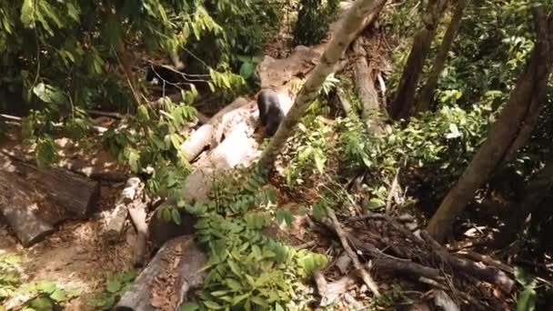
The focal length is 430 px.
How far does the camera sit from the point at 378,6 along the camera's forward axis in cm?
661

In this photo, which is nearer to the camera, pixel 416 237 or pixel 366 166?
pixel 416 237

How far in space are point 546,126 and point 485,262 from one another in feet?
4.69

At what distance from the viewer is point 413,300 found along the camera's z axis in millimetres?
3750

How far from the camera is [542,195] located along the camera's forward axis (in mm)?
3789

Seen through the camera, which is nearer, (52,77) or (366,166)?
(52,77)

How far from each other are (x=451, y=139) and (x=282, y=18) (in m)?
5.04

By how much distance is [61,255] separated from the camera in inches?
189

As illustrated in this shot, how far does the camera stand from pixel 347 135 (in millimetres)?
5172

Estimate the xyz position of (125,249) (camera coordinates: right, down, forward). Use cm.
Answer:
(-171, 107, 487)

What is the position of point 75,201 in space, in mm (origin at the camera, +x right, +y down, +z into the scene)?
(-2413, 553, 5164)

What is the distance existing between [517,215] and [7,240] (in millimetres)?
5424

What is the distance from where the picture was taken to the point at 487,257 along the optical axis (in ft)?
13.2

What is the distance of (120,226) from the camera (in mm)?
5023

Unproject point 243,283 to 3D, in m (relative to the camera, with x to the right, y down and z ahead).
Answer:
(-0.27, 1.06, 3.55)

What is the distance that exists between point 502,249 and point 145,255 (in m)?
3.63

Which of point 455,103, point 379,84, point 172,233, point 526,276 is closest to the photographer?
point 526,276

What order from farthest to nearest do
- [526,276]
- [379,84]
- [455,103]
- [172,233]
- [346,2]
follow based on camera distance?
1. [346,2]
2. [379,84]
3. [455,103]
4. [172,233]
5. [526,276]

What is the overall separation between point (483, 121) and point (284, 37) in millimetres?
4879

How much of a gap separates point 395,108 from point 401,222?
204cm

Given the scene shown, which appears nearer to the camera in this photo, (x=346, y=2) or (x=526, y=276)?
(x=526, y=276)

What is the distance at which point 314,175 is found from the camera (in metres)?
5.05

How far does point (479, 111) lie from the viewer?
4.77 m
